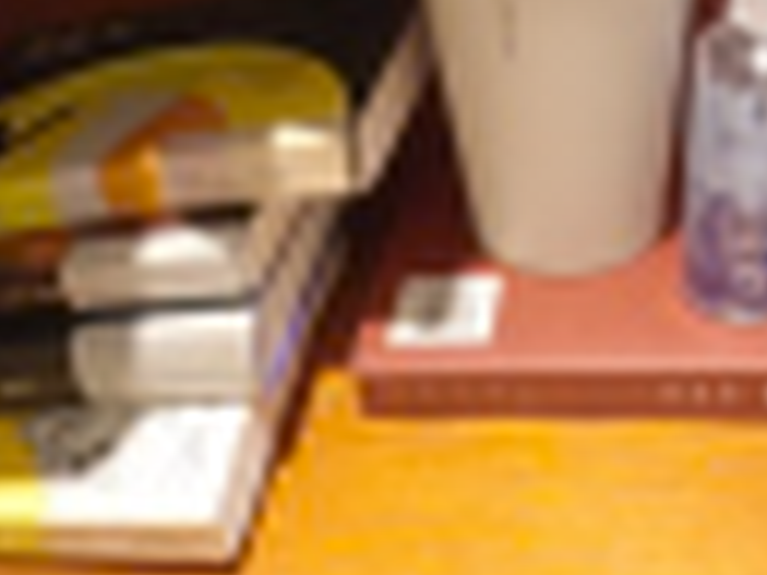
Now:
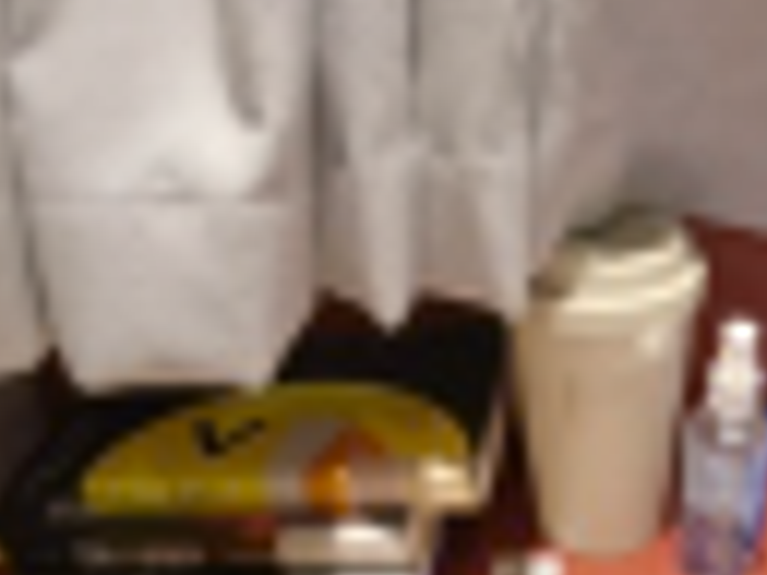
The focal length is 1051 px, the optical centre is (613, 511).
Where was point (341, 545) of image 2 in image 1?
[150, 265]
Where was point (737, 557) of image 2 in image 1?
out of view
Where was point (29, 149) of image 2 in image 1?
out of view
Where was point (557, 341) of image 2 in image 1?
out of view
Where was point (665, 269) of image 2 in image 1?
out of view
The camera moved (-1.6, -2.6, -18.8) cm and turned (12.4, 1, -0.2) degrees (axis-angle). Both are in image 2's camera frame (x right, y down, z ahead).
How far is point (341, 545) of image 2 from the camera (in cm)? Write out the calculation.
Match in image 1: (150, 265)
Lens distortion: too large to triangulate
Estimated depth ≈ 47.7 cm
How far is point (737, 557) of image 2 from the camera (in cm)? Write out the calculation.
Match in image 1: out of view, so can't triangulate
Estimated depth ≈ 51.3 cm
